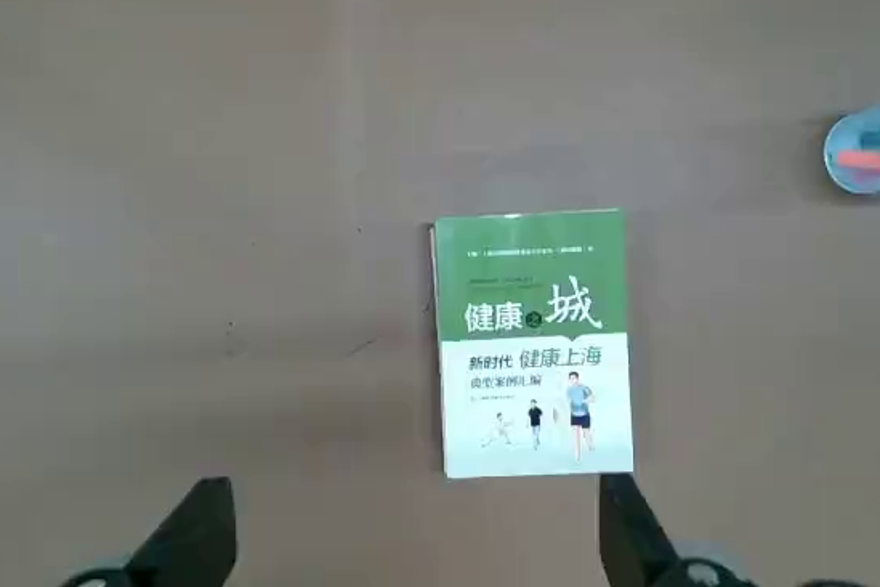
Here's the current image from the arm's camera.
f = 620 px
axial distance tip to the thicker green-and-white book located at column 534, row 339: 41 centimeters
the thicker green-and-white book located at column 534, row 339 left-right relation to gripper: right
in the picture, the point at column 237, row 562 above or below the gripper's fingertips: below
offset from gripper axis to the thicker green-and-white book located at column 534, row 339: right by 8 centimeters; down by 7 centimeters
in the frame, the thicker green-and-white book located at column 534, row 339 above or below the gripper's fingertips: above
